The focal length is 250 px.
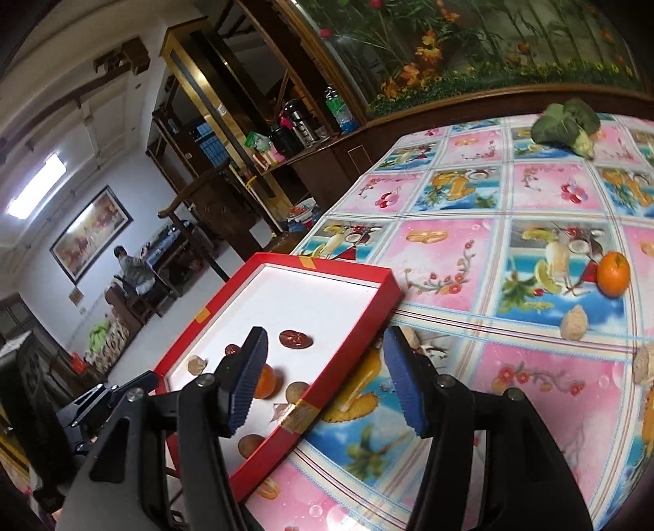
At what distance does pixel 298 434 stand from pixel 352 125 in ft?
5.028

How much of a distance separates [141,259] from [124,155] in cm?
246.8

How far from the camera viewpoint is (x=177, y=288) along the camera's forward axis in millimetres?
3388

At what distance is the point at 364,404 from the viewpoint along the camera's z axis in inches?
6.59

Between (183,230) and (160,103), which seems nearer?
(183,230)

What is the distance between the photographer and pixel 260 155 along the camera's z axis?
1.875m

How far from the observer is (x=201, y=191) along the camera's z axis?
1.082m

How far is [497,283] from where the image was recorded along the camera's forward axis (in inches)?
7.04

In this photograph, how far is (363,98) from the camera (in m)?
1.228

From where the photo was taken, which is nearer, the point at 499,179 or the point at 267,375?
the point at 267,375

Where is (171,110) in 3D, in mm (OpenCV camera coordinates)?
(-2244, -2326, 2632)

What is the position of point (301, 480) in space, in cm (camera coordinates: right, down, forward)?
(-1.7, 15.4, 13.5)

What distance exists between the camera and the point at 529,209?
206 mm

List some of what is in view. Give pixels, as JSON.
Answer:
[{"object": "walnut", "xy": [574, 324]}, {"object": "green leafy vegetable", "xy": [566, 125]}]

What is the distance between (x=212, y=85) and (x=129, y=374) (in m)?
3.392

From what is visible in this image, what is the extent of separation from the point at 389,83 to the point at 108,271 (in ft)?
16.966

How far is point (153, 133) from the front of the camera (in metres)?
3.160

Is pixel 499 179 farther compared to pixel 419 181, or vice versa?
pixel 419 181
